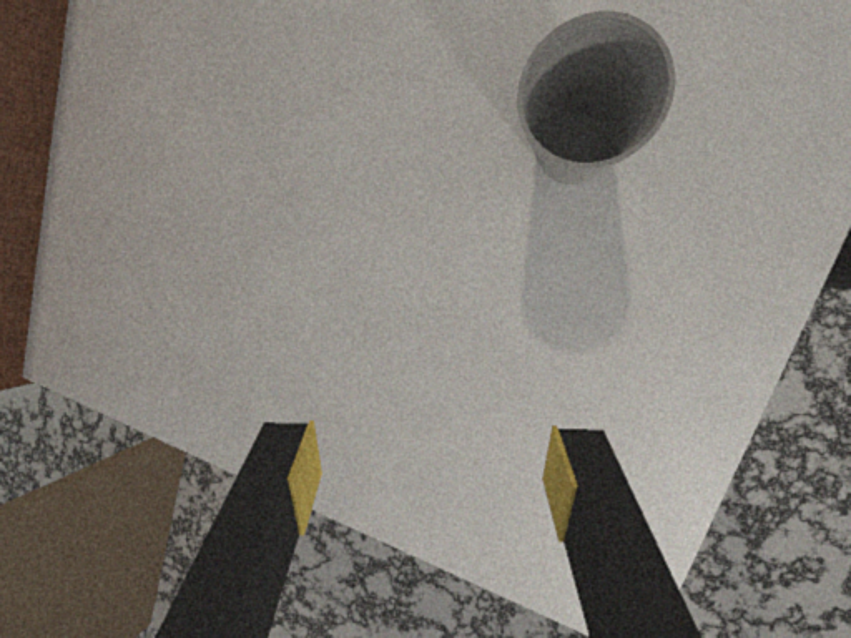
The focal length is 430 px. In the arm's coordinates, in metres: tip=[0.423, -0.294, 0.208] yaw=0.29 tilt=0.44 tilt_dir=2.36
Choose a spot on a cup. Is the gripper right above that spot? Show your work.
Cup: pixel (594, 93)
Where the gripper would land: (500, 327)
Offset right in the picture ~ 0.060 m
Offset up in the picture ~ 0.168 m
Picture right, in the arm's axes = (cos(yaw), sin(yaw)) = (cos(0.29), sin(0.29)) = (0.958, 0.286)
Picture up, in the arm's axes = (-sin(yaw), cos(yaw)) = (-0.286, 0.958)
Move = offset right * picture right + offset up * picture up = 0.060 * (0.958, 0.286) + 0.168 * (-0.286, 0.958) = (0.009, 0.178) m
New position = tip + move = (0.423, -0.294) + (0.009, 0.178) = (0.432, -0.116) m
Length of the move = sqrt(0.009**2 + 0.178**2) = 0.178 m
Lined up (within 0.02 m)? 0.178 >= 0.02, so no
